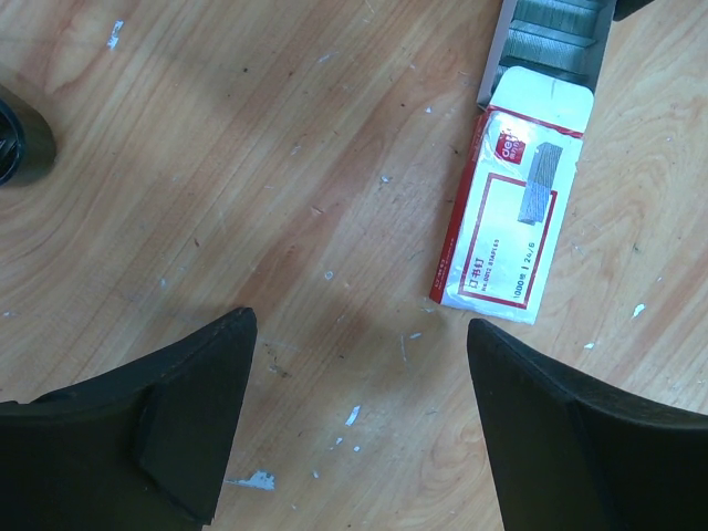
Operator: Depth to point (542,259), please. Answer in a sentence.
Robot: Point (542,259) sits 152 mm from the camera.
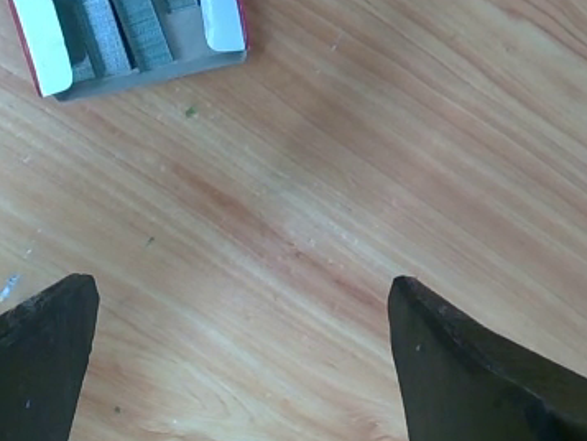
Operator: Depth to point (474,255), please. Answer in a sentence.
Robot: Point (474,255) sits 268 mm from the camera.
